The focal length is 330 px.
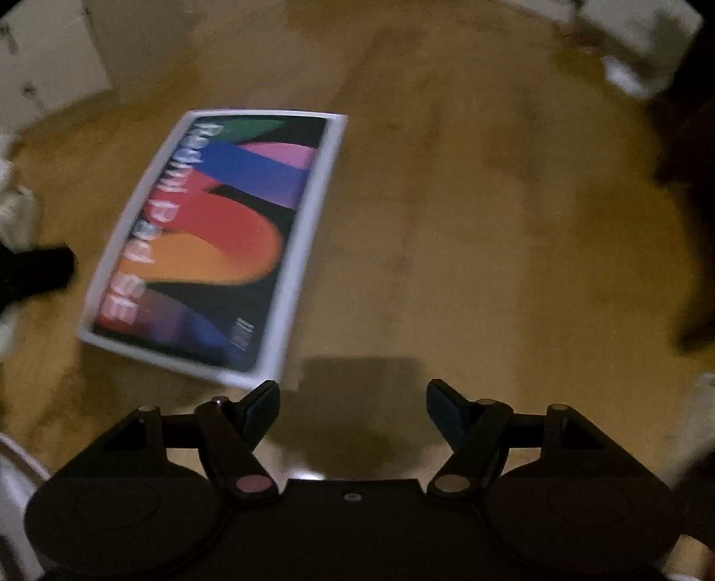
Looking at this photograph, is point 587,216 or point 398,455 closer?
point 398,455

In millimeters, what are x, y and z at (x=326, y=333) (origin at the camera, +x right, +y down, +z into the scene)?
(-21, 29, 225)

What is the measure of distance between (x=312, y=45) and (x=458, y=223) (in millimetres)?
408

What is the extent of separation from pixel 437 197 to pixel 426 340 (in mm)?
132

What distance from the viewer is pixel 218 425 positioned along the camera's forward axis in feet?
0.253

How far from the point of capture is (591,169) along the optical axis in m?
0.319

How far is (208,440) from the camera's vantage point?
0.069m

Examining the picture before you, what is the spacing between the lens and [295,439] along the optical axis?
0.193m

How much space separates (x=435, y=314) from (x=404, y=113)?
0.242 m

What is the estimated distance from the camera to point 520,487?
5.0 cm

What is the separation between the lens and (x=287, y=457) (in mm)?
187

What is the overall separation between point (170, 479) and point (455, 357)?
19.9 cm

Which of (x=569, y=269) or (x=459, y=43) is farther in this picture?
(x=459, y=43)

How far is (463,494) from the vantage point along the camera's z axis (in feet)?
0.167

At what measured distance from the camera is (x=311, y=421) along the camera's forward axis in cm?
19.8

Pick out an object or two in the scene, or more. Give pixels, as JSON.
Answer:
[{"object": "box", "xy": [213, 241]}]

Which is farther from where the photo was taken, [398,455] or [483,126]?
[483,126]

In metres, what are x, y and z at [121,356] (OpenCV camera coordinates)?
(-0.185, 0.049, 0.209)
